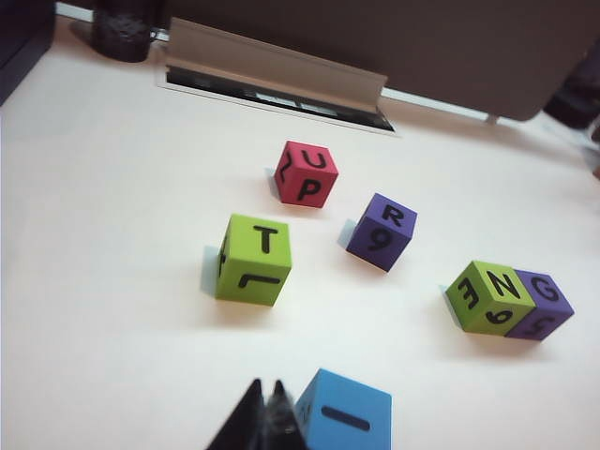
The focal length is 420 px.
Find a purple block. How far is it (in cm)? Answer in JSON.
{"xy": [382, 234], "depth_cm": 42.4}
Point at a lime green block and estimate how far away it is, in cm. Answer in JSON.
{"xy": [255, 255], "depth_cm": 32.5}
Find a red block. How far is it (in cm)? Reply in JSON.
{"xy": [307, 172], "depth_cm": 45.0}
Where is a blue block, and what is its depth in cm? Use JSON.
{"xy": [344, 414], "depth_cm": 25.5}
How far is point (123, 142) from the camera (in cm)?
45.3
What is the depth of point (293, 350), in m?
0.335
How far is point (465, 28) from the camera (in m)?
0.758
